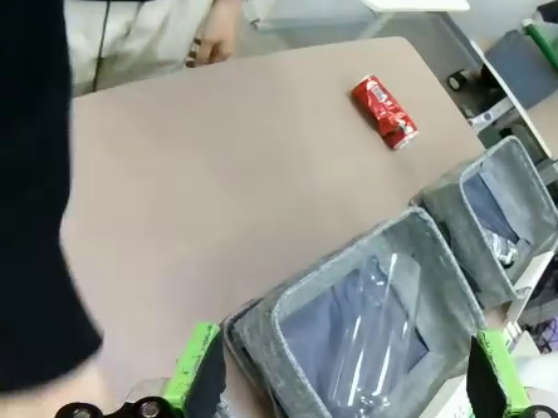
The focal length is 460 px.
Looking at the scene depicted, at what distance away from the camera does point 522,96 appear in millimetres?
1570

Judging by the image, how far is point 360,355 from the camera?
537 mm

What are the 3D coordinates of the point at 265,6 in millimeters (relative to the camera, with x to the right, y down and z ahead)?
(-76, -965, 2036)

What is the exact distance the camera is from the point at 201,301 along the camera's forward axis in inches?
19.04

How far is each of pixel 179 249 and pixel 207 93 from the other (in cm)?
23.5

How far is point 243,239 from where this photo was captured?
0.54 m

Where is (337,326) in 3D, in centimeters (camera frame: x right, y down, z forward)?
(7.0, 14.4, 54.1)

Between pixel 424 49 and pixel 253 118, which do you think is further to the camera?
pixel 424 49

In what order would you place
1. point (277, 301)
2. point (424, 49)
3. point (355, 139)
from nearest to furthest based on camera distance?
1. point (277, 301)
2. point (355, 139)
3. point (424, 49)

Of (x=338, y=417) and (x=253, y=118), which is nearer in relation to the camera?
(x=338, y=417)

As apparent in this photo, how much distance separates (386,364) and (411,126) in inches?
15.33

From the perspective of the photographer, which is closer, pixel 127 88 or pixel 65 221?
pixel 65 221

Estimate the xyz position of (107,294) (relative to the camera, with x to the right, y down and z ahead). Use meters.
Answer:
(-0.176, 0.085, 0.439)

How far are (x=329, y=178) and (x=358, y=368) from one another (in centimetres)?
26.9

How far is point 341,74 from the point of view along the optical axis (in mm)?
774

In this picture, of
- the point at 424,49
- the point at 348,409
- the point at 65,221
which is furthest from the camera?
the point at 424,49

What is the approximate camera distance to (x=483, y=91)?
2.80 meters

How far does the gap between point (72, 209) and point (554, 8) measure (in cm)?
307.1

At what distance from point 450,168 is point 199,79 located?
483mm

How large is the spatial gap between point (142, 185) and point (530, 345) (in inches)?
35.23

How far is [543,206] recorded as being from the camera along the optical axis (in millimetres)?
788

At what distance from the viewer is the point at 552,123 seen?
1.64 m

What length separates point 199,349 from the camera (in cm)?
12.5
